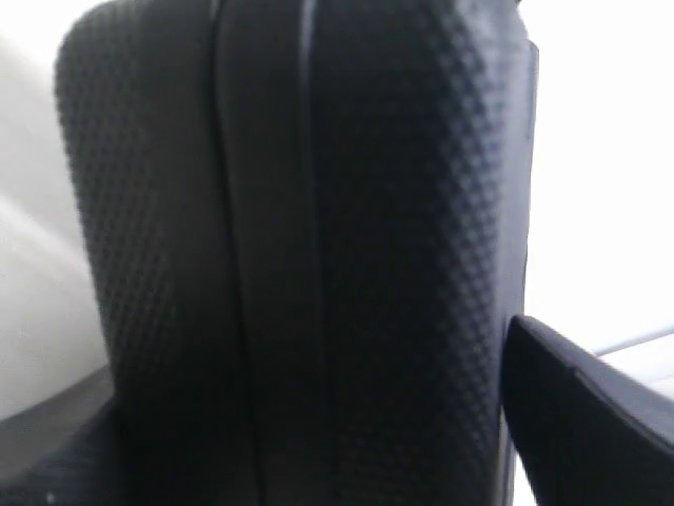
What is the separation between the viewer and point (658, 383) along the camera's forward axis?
0.815 m

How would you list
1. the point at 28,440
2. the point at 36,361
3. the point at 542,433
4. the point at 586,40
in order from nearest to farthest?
the point at 28,440 → the point at 542,433 → the point at 36,361 → the point at 586,40

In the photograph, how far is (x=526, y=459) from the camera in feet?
0.351

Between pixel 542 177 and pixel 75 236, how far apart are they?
1.595 feet

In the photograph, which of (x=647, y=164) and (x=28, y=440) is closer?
(x=28, y=440)

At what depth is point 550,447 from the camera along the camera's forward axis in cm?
9.4

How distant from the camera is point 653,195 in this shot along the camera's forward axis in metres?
0.566

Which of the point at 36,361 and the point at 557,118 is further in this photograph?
the point at 557,118

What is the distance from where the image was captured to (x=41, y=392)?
164mm

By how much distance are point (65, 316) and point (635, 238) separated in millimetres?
615

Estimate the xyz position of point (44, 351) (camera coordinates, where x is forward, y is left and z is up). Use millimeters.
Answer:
(171, 95, -39)

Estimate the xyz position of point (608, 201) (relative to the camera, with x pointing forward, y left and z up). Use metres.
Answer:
(0.576, -0.299, 0.033)

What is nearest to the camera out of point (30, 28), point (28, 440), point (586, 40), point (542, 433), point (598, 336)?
point (28, 440)

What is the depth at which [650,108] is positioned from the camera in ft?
1.611

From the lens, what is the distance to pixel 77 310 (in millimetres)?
187

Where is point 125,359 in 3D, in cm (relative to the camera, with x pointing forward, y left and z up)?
(7.9, 3.2, -1.9)

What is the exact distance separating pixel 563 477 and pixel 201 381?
0.063 m

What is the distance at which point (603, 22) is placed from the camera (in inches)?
17.33

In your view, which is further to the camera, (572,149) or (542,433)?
(572,149)

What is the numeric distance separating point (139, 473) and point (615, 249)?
651 mm

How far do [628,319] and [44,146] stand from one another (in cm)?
73.5

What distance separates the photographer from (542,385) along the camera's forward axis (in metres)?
0.097
